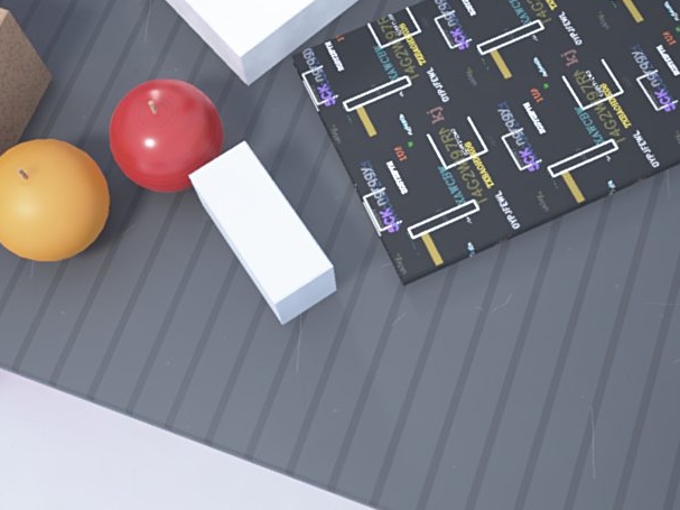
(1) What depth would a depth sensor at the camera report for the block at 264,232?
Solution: Approximately 49 cm.
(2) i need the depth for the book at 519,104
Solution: Approximately 55 cm.
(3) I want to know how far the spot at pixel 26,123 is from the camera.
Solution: Approximately 57 cm.
